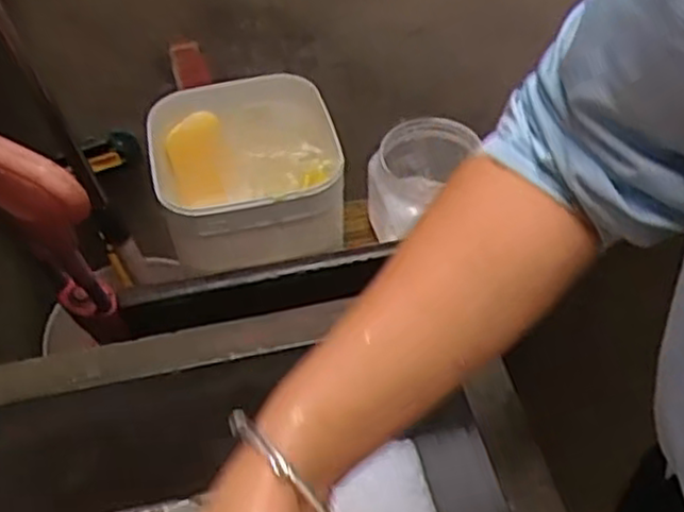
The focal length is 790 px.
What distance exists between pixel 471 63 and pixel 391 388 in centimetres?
105.7

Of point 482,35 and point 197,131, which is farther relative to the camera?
point 482,35

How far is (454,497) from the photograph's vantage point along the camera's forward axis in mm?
720

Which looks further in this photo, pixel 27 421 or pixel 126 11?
pixel 126 11

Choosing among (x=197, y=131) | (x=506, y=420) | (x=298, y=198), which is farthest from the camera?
(x=197, y=131)

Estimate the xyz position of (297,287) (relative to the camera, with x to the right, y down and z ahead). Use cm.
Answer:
(-3.9, 2.7, 68.9)

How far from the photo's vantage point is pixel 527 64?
54.53 inches

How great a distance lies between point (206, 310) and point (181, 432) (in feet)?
0.35

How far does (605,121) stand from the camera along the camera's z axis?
0.32m

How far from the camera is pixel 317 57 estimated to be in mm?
1126

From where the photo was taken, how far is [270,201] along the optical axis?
63.6cm

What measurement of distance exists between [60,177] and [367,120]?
0.69 m

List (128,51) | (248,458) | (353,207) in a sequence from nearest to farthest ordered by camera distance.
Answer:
(248,458) < (353,207) < (128,51)

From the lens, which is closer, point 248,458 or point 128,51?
point 248,458

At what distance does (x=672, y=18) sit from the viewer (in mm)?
275

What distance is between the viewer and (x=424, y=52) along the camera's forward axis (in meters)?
1.23

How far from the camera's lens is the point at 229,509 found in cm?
31.3

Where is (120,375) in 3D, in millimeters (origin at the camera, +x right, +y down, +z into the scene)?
(-170, 92, 601)

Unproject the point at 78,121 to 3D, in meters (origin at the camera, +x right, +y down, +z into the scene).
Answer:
(-0.352, -0.180, 1.044)

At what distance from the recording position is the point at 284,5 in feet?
3.40

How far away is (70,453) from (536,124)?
49.2cm

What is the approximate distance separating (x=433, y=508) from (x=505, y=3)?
0.85 m

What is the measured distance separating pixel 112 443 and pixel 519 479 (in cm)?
33.7
